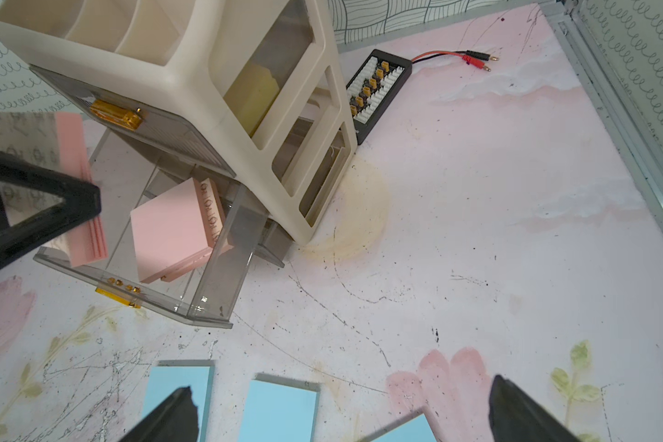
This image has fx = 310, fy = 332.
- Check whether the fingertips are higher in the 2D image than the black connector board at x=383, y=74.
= no
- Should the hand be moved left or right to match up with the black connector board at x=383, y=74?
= right
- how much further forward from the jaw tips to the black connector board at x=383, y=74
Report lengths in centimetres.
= 43.8
